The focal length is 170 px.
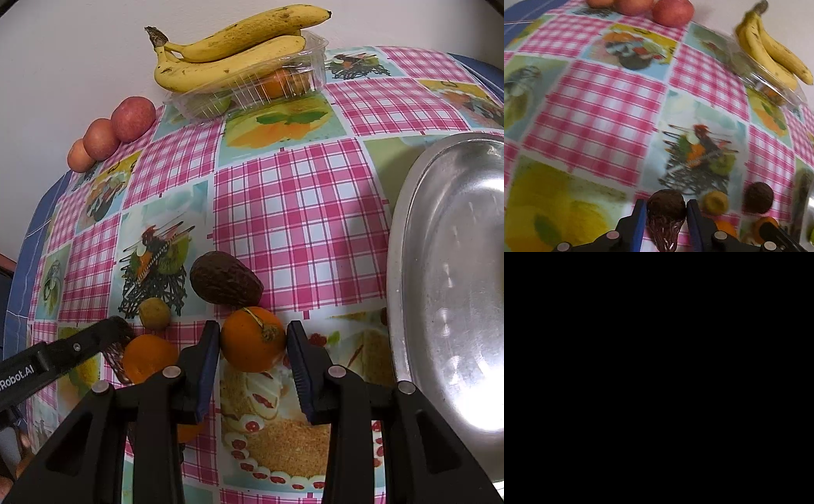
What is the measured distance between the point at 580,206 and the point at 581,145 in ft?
0.181

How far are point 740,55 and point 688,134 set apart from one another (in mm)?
170

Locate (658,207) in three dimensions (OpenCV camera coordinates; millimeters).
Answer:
(-1, 55, 103)

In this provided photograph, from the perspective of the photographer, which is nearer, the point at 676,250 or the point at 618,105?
the point at 676,250

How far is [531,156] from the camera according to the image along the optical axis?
0.123 metres

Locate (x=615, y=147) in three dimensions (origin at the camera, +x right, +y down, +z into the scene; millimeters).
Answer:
(-41, 19, 151)

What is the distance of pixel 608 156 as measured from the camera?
14.5 centimetres

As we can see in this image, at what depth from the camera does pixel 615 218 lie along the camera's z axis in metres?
0.121

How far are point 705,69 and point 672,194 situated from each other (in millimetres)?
199

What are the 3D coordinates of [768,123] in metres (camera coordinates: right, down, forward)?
(0.180, -0.012, 0.234)

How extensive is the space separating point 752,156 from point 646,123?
5.65 inches

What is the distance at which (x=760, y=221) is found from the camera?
0.454 feet

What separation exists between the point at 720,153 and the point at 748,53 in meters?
0.172

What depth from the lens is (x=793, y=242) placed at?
87 mm

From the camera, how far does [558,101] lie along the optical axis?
156mm

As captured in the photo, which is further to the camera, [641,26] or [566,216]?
[641,26]

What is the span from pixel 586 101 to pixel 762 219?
23.5 centimetres

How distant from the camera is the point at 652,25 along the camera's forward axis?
0.913ft

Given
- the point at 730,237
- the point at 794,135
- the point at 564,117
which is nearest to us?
the point at 730,237

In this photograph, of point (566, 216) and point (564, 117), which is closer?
point (566, 216)

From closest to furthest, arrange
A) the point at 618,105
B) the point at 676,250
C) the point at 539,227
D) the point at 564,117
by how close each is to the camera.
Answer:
1. the point at 539,227
2. the point at 676,250
3. the point at 564,117
4. the point at 618,105

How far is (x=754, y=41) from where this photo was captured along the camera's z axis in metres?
0.205

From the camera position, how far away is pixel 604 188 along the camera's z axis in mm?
131
